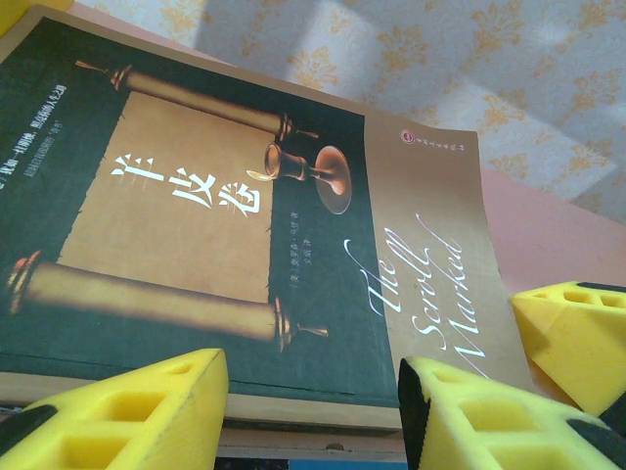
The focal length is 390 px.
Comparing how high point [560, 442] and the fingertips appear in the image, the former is lower.
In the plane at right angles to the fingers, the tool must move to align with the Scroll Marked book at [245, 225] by 0.024 m left and 0.017 m up.
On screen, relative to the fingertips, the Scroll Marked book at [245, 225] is higher.
